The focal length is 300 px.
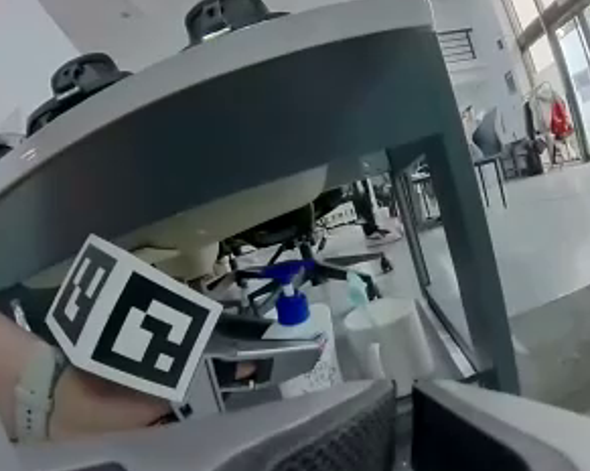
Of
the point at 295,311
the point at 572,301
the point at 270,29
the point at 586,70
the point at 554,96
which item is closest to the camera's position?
the point at 270,29

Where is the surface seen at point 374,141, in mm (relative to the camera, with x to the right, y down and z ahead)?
(51, -65, 199)

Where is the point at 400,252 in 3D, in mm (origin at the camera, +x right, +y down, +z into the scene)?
(562, 96, 1586)

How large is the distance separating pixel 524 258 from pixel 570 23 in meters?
4.945

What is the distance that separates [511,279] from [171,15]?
7081mm

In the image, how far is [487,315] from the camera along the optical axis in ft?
0.661

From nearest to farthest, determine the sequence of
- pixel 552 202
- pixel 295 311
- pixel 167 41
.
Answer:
pixel 295 311 < pixel 552 202 < pixel 167 41

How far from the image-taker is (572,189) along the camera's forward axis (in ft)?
5.718

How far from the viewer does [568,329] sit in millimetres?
523

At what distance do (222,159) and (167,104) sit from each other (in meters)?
0.060

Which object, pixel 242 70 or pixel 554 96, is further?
pixel 554 96

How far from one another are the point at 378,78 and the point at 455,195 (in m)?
0.101

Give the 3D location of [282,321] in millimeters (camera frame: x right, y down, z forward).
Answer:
(-13, 80, 289)

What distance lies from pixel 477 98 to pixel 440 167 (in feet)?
22.504

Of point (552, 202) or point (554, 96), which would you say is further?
point (554, 96)

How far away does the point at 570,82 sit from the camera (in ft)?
10.403

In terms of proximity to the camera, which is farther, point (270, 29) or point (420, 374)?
point (420, 374)

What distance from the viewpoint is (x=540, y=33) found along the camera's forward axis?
3.438 m

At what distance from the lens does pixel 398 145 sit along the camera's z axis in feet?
0.641

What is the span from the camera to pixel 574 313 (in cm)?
51.4

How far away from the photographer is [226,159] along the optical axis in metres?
0.221

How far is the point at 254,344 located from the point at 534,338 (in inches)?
26.45

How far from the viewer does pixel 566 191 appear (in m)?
1.734
